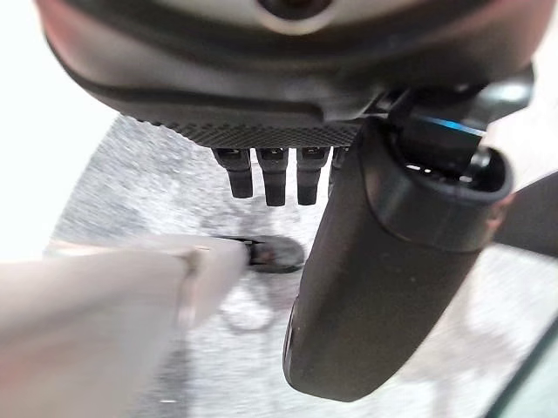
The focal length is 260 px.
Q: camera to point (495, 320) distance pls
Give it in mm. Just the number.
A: 556
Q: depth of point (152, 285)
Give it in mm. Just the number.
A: 151
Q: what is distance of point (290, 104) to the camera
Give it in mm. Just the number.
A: 55
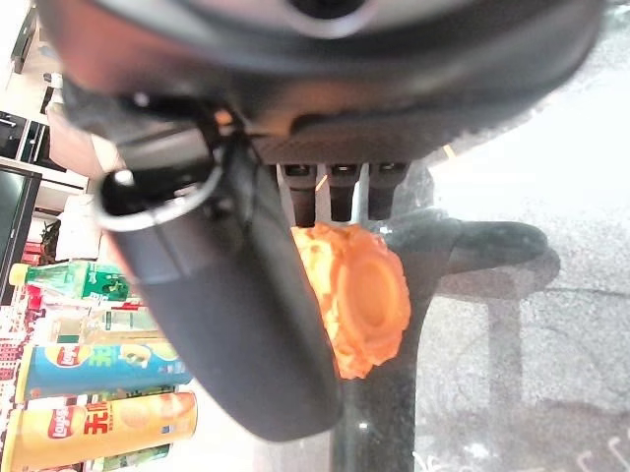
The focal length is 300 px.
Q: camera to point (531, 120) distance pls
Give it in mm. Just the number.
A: 173
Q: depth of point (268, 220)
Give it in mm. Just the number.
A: 64
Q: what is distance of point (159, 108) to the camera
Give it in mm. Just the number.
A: 51
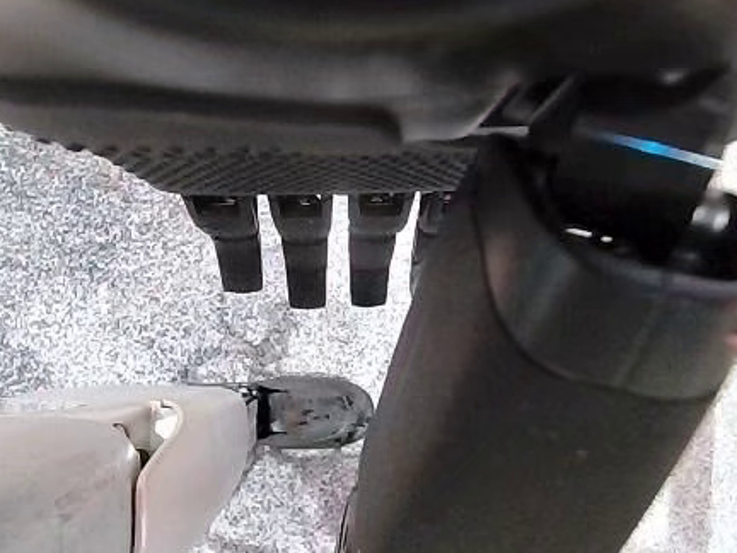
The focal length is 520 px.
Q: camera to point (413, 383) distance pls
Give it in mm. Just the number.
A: 65
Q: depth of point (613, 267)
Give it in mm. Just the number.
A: 49
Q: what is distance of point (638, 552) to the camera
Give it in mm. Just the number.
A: 509
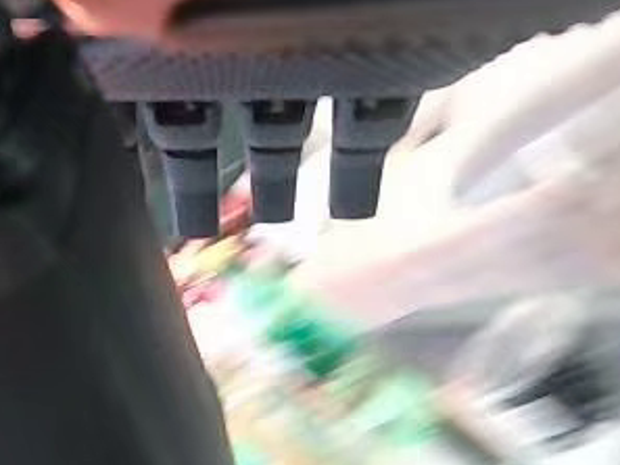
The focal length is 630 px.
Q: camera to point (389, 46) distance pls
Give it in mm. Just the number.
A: 67
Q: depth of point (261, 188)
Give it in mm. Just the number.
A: 170
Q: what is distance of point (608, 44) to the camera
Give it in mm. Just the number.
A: 483
